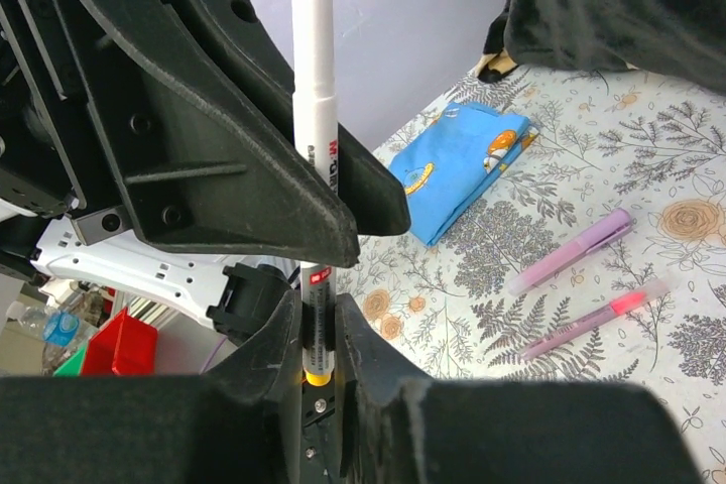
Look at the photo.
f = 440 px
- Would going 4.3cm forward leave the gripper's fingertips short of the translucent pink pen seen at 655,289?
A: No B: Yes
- B
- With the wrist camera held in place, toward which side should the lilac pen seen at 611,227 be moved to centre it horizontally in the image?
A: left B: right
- A
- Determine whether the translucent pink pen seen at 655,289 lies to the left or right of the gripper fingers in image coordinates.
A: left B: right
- B
